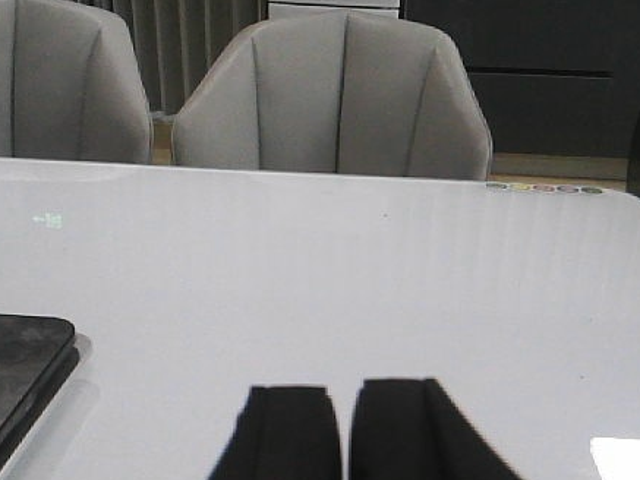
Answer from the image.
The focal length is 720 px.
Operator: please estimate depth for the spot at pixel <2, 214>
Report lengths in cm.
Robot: approximately 73.4 cm
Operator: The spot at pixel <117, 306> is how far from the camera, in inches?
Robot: approximately 22.0 in
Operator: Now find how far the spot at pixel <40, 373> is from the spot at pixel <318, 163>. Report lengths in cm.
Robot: approximately 80.8 cm
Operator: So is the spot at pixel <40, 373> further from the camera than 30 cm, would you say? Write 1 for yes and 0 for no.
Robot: 1
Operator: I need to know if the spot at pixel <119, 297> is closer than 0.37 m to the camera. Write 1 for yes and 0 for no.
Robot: 0
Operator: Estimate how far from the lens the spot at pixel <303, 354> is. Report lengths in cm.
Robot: approximately 50.3 cm
